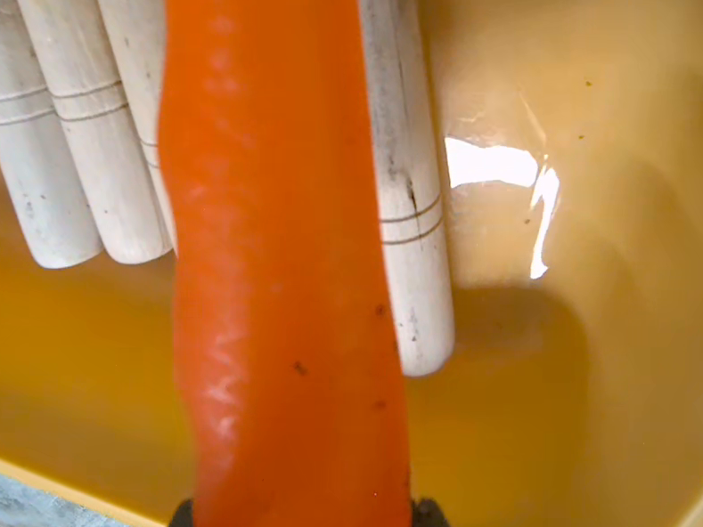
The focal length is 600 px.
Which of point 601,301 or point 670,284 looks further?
point 601,301

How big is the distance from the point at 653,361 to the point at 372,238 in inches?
3.63

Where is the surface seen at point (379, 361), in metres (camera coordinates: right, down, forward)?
(0.003, 0.011, 0.075)

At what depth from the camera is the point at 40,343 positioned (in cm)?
18.0

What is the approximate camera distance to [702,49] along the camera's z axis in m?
0.13

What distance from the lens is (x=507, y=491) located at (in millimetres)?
159

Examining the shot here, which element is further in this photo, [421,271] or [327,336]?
[421,271]

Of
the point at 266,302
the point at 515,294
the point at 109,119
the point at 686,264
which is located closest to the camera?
the point at 266,302

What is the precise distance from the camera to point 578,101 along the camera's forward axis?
145mm

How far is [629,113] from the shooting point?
142mm

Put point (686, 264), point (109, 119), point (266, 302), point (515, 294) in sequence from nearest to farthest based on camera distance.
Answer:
point (266, 302) → point (686, 264) → point (109, 119) → point (515, 294)

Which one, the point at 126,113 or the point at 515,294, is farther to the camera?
the point at 515,294

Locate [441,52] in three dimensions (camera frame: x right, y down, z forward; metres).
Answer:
(0.022, -0.048, 0.144)

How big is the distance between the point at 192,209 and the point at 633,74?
0.11 metres

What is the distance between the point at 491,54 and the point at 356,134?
0.09 meters

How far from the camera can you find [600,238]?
158 mm

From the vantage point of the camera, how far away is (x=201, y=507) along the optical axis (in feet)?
0.25

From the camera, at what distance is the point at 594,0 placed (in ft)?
0.43

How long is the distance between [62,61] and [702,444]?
0.16 m

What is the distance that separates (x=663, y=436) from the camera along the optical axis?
5.14 inches

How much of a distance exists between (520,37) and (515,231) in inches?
1.97

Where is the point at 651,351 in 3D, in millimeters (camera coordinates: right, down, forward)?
(64, 17, 140)

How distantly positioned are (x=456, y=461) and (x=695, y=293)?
71mm
